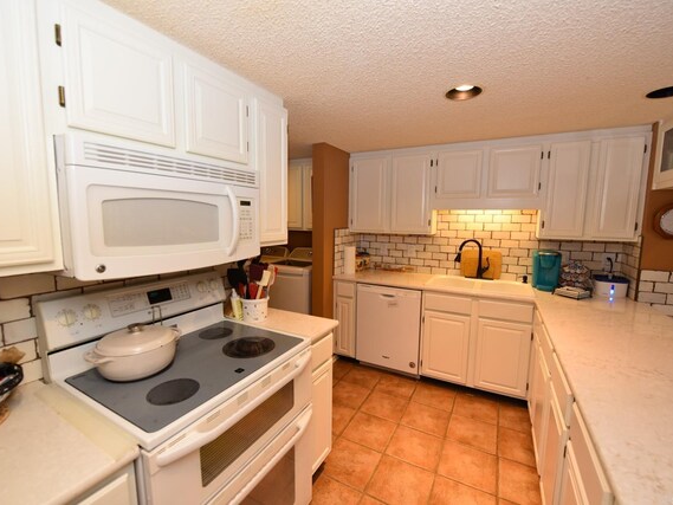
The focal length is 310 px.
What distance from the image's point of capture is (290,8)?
1028 millimetres

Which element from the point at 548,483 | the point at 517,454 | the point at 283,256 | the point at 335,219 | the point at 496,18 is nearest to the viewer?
the point at 496,18

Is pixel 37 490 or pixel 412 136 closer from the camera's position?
pixel 37 490

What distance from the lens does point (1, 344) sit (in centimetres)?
107

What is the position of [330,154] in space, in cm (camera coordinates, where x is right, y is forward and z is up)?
(-6, 286, 90)

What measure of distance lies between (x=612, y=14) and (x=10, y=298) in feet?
7.48

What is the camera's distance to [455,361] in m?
2.67

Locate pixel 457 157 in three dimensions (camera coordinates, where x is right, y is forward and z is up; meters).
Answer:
(1.06, 2.77, 0.83)

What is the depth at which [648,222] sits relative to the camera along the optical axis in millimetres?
2207

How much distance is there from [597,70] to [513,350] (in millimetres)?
1891

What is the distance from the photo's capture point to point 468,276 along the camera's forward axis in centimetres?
300

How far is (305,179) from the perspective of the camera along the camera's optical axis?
3.28m

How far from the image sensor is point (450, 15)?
3.48ft

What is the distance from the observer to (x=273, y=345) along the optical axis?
1458 millimetres

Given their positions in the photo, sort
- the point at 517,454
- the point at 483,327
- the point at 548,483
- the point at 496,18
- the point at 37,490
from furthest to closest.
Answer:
the point at 483,327 > the point at 517,454 > the point at 548,483 > the point at 496,18 > the point at 37,490

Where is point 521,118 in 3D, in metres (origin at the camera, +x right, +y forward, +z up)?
(1.22, 2.09, 0.89)

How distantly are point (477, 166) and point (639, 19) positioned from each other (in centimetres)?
166

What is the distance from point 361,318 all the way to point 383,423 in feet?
3.08

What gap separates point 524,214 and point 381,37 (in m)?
2.29

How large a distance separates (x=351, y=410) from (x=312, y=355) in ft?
3.62

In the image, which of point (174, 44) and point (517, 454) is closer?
point (174, 44)

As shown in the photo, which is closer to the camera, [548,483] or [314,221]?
[548,483]

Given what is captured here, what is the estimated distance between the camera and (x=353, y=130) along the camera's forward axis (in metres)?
2.39
